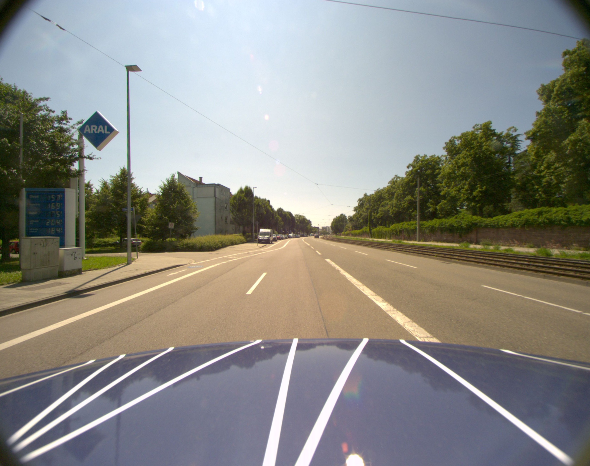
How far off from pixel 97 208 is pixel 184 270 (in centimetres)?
2364

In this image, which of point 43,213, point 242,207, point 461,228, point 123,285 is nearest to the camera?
point 123,285

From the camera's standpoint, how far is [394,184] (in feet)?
160

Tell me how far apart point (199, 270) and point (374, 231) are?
54.0 metres

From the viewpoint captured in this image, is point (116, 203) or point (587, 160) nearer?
point (587, 160)

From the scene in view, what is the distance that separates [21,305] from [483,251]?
24362mm

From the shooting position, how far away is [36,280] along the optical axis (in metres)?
6.52

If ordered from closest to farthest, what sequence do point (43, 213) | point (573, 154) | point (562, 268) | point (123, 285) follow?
point (123, 285), point (43, 213), point (562, 268), point (573, 154)

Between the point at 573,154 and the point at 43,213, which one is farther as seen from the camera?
the point at 573,154

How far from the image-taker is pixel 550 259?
12001mm

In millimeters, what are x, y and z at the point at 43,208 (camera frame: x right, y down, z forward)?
(-10795, -1161, 8864)

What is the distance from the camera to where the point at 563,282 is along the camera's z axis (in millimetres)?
6343

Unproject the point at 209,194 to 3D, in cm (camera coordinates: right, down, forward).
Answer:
(-1640, -774, 3923)

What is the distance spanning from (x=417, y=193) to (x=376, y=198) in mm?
26818

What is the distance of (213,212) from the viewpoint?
39079mm

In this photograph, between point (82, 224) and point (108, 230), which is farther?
point (108, 230)

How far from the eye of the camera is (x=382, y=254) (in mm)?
15714

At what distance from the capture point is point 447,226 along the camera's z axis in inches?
1054

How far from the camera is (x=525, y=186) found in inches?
919

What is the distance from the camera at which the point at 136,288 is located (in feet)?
22.4

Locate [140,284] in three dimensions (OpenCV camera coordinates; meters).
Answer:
(-5.60, 1.77, 7.44)

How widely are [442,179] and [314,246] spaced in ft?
89.4

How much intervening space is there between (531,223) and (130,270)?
28820 mm
